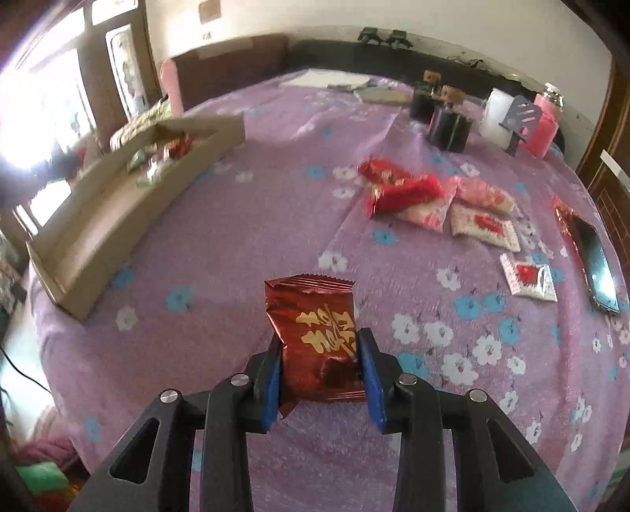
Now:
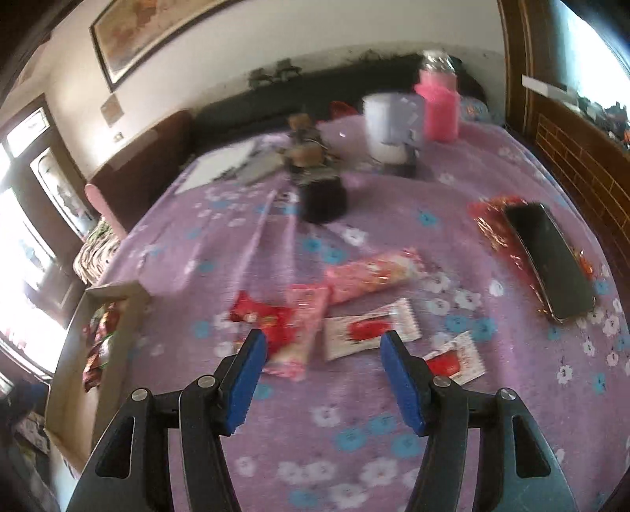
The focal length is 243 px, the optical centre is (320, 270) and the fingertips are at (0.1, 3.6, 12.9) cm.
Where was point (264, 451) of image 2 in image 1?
[379, 297]
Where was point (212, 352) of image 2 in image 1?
[328, 192]
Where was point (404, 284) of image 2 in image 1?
[507, 215]
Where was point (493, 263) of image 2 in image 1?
[562, 240]
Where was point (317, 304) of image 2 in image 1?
[449, 190]
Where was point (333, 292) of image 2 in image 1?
[459, 190]
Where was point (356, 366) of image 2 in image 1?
[476, 247]
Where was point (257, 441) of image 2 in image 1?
[373, 285]
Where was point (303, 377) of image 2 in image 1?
[430, 238]
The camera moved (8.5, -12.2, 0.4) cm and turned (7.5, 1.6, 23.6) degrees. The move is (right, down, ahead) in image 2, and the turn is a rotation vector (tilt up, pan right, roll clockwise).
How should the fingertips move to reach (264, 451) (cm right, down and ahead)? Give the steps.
Same point in image 1: (379, 297)
Lens distortion: too large to triangulate
Depth ≈ 15.0 cm
Right of the camera ≈ -4.5 cm
Down from the camera ≈ 14.4 cm
From the fingertips = (right, down, depth) - fingertips = (-4.5, 14.4, 15.0) - (0.1, 3.6, 12.9) = (-4.6, 10.8, 2.1) cm
Between the fingers? no
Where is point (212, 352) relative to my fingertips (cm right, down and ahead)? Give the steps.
Same point in image 1: (328, 192)
Lens distortion: too large to triangulate
Depth ≈ 21.8 cm
Right of the camera ≈ -10.9 cm
Down from the camera ≈ 8.3 cm
From the fingertips = (right, down, depth) - fingertips = (-10.9, 8.3, 21.8) - (0.1, 3.6, 12.9) = (-11.0, 4.7, 8.9) cm
Between the fingers? no
